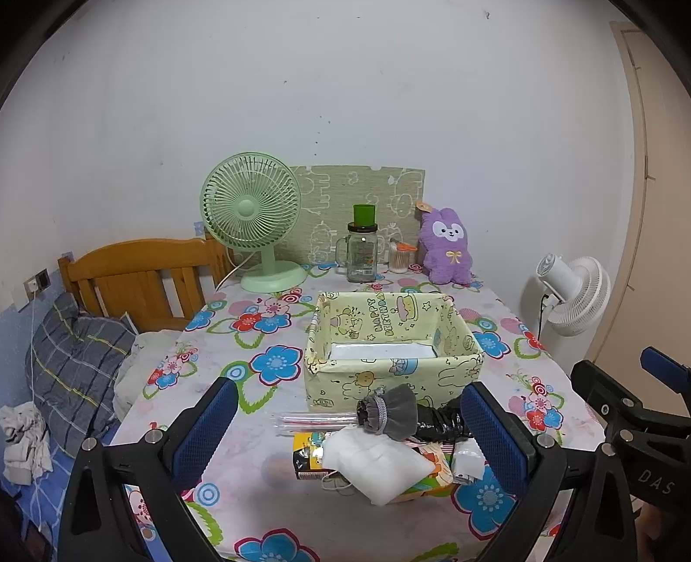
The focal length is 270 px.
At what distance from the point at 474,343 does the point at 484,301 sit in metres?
0.35

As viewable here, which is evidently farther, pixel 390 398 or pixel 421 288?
pixel 421 288

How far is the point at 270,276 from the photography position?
2.142ft

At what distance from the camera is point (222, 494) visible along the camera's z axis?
192 mm

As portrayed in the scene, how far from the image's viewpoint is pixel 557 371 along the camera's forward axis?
341 mm

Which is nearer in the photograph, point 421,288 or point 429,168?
point 421,288

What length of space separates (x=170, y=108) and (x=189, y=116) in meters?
0.09

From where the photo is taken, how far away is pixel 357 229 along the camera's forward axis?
2.015ft

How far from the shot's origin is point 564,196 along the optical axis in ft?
2.29

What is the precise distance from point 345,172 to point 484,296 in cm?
48.3

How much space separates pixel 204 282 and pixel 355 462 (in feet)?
2.56

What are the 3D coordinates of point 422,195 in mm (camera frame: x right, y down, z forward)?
(217, -245, 720)

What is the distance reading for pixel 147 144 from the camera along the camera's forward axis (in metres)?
0.60

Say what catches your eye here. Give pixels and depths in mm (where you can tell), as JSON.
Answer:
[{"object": "grey sock", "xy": [389, 415], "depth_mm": 231}, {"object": "purple plush rabbit", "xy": [448, 253], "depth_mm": 646}, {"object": "glass jar", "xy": [362, 256]}, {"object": "yellow cloth box", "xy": [391, 347], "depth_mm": 410}, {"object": "table", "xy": [224, 330], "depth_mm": 475}, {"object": "green fan", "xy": [252, 216], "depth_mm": 504}]

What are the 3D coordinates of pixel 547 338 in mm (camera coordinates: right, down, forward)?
(926, 241, 949)

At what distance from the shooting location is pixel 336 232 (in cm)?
75.9

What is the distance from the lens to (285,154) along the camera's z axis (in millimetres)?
664

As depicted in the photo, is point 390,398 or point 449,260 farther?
point 449,260
